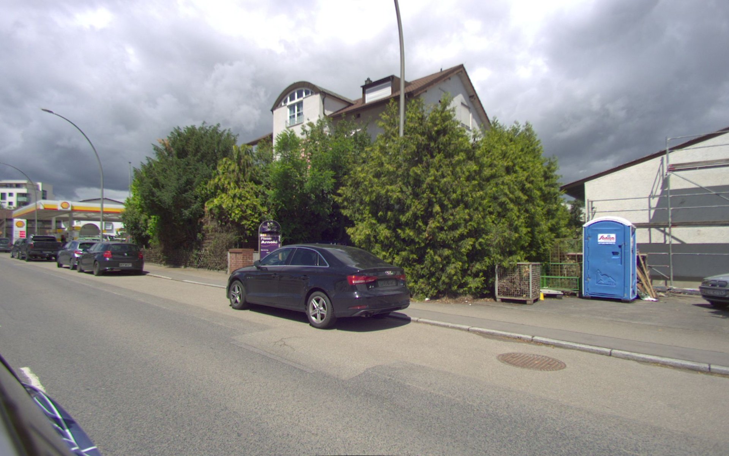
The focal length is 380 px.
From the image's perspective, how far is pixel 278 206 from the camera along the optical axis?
51.1 ft

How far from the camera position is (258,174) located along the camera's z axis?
17.2 m

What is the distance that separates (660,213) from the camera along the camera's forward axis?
47.2ft

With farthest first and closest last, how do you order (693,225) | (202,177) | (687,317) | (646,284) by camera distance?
(202,177), (693,225), (646,284), (687,317)

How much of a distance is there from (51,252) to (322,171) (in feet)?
72.5

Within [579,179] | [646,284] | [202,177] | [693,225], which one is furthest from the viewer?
[202,177]

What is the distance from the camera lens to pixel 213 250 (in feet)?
54.6

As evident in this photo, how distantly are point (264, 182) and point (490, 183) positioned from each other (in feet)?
34.3

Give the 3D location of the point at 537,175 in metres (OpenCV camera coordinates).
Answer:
(5.30, -1.47, 11.22)

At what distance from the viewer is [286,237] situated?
1772 centimetres

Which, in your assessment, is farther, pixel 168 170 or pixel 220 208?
pixel 168 170

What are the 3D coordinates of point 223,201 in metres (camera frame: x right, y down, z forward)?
(-5.92, -1.07, 16.49)

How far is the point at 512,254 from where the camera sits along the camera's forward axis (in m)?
9.66

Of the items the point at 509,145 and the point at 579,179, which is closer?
the point at 509,145

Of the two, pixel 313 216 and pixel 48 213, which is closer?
pixel 313 216

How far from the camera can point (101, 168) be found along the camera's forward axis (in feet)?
90.9

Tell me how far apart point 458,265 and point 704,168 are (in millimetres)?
11146

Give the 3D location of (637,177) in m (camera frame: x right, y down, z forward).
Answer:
(10.93, -1.89, 14.88)

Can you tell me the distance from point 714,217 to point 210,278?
61.3 feet

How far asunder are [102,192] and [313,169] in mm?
20040

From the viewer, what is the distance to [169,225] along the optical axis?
19871mm

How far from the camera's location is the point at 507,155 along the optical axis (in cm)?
1283

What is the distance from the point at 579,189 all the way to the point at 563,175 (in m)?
5.13
